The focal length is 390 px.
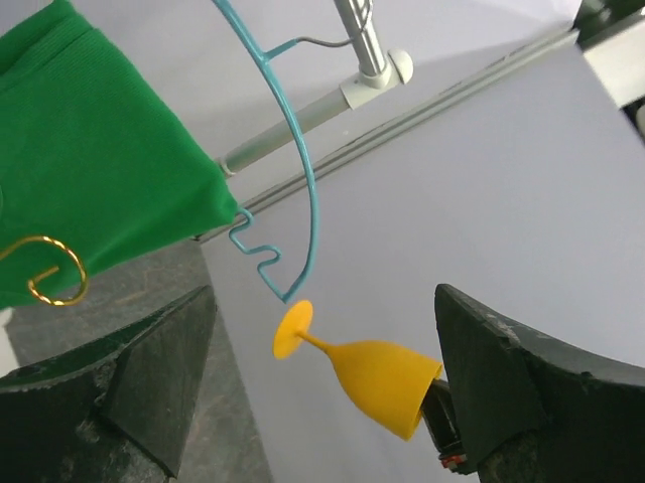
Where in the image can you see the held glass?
(388, 382)

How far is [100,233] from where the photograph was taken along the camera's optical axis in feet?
0.97

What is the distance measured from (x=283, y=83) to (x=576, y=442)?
2.019ft

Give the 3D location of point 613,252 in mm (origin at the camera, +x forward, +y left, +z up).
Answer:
(718, -525, -21)

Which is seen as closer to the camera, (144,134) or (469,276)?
(144,134)

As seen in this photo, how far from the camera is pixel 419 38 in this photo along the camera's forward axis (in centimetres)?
64.1

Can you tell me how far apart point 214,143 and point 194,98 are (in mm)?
131

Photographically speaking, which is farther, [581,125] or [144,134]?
[581,125]

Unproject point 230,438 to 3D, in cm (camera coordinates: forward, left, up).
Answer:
(75.6, 19.1, -38.3)

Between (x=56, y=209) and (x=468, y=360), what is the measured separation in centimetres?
29.9

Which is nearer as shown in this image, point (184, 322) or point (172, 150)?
point (184, 322)

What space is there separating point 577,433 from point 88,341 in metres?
0.66

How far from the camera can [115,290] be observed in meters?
0.67

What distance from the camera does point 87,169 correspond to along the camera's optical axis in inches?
10.80

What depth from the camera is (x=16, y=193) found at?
274mm

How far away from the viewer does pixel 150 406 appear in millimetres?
95

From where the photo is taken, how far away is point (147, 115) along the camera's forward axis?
265 mm

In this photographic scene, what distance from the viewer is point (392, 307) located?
83.9 cm
